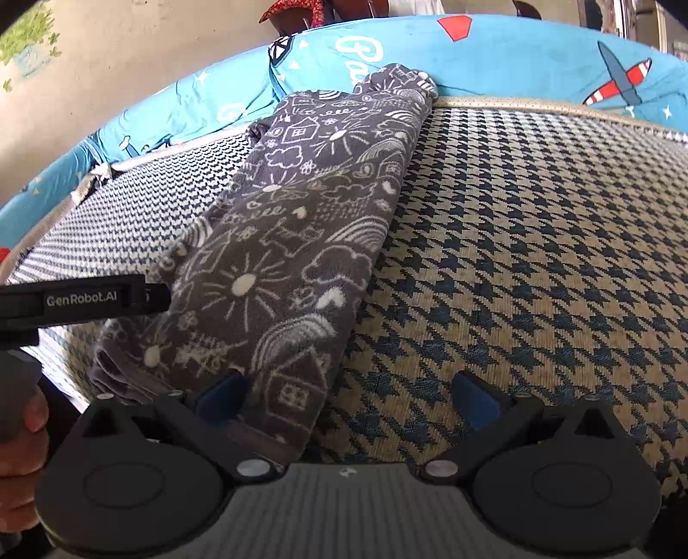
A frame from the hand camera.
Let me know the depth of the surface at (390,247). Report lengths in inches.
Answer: Looks like 8.8 inches.
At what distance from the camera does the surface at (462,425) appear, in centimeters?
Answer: I'd say 13.5 centimeters.
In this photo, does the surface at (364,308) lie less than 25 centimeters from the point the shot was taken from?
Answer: Yep
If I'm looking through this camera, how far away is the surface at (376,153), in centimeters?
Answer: Somewhere near 24.4 centimeters.
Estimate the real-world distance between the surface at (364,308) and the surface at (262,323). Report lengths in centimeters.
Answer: Straight line: 6.1 centimeters.
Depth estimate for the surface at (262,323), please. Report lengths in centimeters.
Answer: Roughly 16.3 centimeters.
